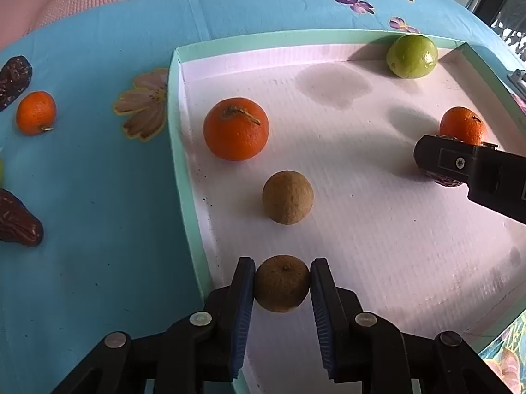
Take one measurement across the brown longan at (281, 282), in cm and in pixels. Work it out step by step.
Actual span: about 2.5 cm
Edge pixels: (280, 312), (283, 254)
Span in the image = sqrt((283 - 280)^2 + (312 - 254)^2) = 58 px
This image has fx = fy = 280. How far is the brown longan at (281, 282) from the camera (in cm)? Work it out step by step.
Distance from the camera = focal length * actual span / span in the image = 280 * 2.5 / 58 = 12.1 cm
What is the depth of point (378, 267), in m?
0.143
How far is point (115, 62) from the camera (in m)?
0.197
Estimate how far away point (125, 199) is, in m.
0.146
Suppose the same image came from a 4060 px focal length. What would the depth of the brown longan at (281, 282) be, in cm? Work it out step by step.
Distance from the camera = focal length * actual span / span in the image = 4060 * 2.5 / 58 = 175.0 cm
